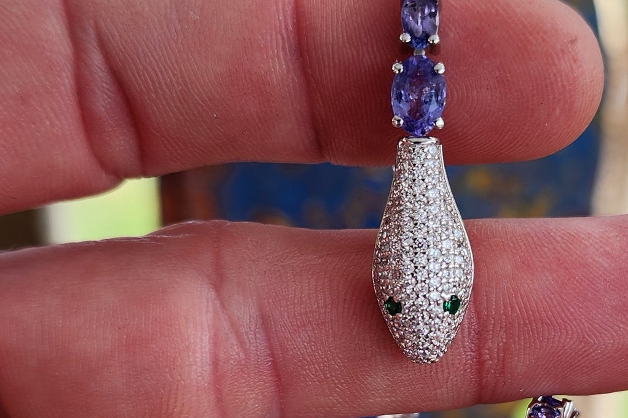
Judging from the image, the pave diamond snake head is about 1.8 centimeters long.
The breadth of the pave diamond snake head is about 0.7 centimeters.
